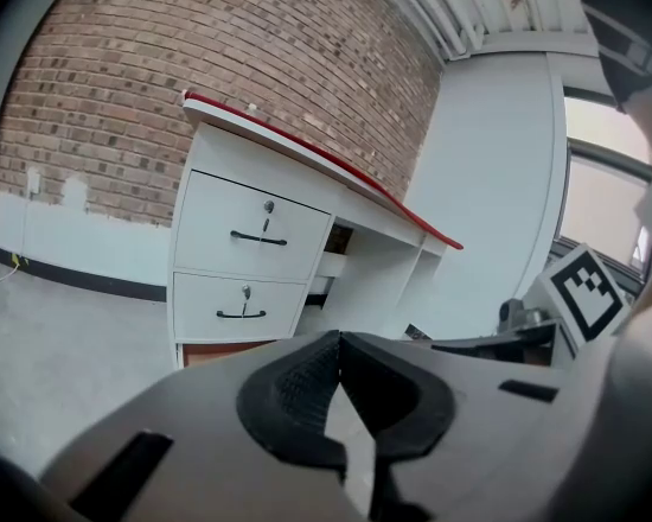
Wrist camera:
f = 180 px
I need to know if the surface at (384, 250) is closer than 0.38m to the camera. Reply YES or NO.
NO
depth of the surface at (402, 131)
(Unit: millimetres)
About 1114mm
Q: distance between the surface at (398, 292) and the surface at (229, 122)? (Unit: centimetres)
About 84.8cm
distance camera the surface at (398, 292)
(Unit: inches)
About 31.6in
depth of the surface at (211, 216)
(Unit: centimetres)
About 28.6cm
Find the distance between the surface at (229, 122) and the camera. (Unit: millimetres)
About 195mm
